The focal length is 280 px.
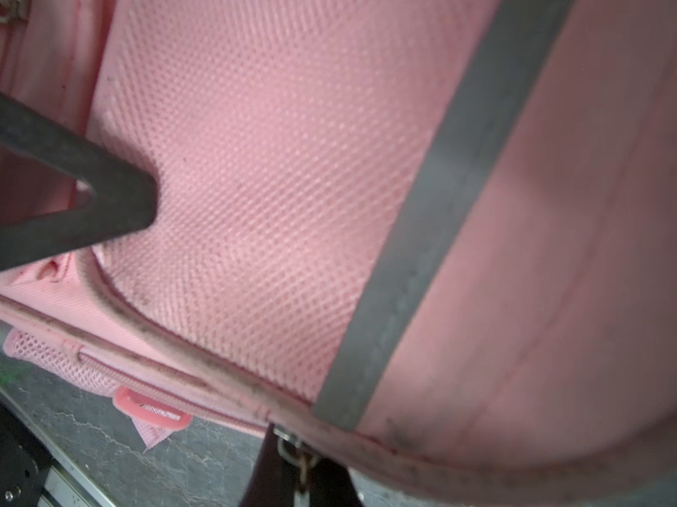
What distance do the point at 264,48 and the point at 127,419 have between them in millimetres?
250

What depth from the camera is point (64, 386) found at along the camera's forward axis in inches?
8.02

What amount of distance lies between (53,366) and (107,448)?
0.429 feet

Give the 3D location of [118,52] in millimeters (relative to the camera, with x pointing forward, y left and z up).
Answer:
(68, 58, 50)

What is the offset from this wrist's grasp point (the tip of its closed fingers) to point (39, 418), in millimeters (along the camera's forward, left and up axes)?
(117, 240, -81)

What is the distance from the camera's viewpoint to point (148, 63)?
0.067 m

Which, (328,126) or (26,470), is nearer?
(328,126)

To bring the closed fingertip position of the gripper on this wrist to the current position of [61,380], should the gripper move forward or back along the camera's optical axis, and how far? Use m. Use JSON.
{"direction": "forward", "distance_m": 0.111}

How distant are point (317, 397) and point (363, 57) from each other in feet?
0.232

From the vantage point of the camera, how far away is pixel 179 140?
6.8 centimetres

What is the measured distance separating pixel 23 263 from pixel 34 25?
72 mm

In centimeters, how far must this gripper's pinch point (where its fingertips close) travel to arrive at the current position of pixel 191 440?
14.4

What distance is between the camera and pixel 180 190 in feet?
0.226

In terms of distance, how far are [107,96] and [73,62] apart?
0.024 m

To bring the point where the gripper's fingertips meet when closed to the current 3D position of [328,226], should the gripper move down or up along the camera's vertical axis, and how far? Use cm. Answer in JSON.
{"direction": "up", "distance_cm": 5.6}

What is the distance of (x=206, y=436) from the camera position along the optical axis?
182 mm

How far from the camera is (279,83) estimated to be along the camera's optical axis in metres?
0.061

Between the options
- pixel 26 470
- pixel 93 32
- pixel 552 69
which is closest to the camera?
pixel 552 69

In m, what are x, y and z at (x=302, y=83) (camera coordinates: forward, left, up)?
(0.060, 0.008, 0.034)

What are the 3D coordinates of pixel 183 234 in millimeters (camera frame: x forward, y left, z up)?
(69, 40, 5)

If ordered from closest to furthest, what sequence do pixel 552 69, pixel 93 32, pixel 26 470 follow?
pixel 552 69 < pixel 93 32 < pixel 26 470

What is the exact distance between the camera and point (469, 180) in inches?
2.14

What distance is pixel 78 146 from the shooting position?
0.060 metres

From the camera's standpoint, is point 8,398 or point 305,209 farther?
point 8,398

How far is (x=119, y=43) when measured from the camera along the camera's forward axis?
68 millimetres

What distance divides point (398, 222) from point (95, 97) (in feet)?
0.284
